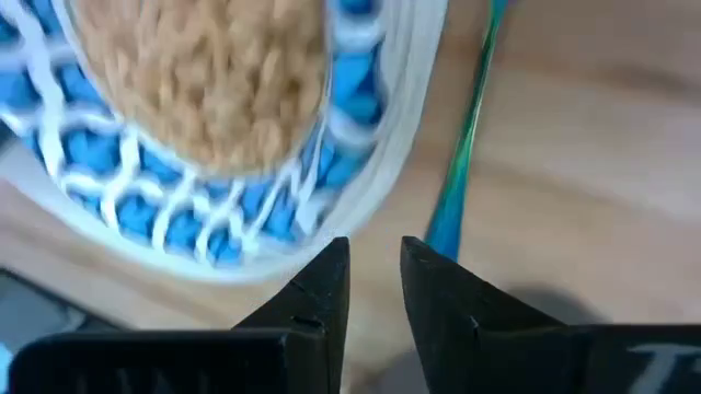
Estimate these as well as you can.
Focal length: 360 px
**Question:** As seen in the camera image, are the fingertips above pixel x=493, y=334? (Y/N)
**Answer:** Y

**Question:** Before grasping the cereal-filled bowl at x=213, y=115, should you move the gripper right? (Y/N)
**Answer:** N

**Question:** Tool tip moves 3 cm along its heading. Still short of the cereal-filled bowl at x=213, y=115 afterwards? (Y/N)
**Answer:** Y

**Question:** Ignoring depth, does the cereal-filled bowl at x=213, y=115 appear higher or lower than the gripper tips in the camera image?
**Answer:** higher

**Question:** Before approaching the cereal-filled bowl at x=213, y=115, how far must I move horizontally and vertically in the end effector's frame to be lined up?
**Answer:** left: 7.1 cm / up: 3.5 cm

